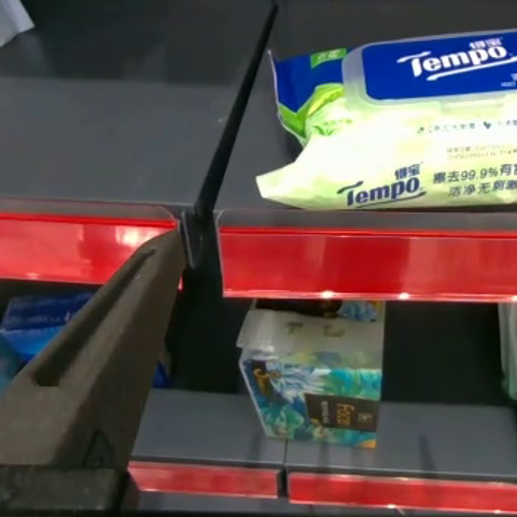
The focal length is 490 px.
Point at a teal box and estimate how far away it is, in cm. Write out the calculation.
Position in the image: (311, 356)
Opposite edges: (243, 375), (381, 375)
Size in pixels = 381 - 243 = 138 px
Actual size ≈ 13.4 cm
Depth = focal length · actual size / size in pixels = 490 · 13.4 / 138 = 47.6 cm
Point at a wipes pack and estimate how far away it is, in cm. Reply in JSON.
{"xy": [470, 117], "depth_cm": 21.5}
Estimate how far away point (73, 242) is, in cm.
25.3
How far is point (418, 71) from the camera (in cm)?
24.2
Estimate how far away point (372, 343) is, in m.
0.45
